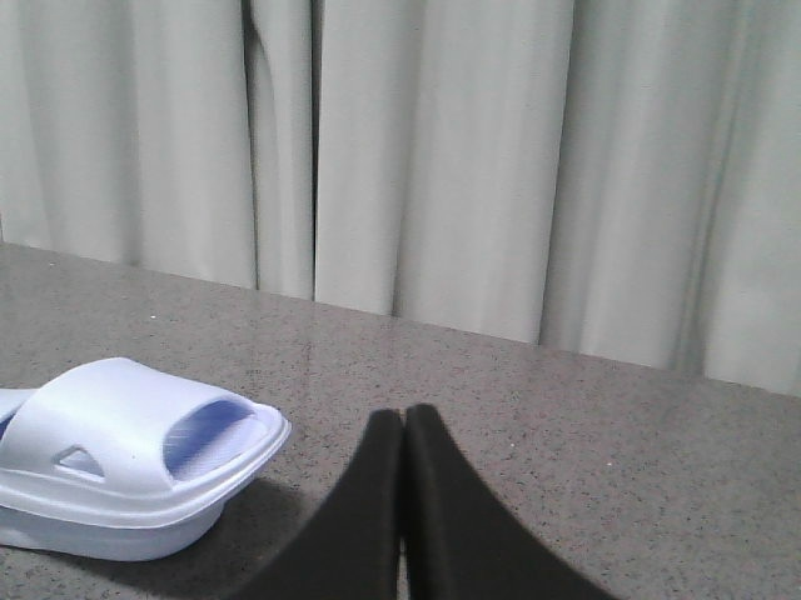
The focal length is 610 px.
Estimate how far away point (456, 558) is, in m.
0.068
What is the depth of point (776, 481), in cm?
46.5
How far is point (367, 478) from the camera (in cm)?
8.7
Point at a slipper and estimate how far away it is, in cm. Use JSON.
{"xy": [127, 455], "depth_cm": 29.0}
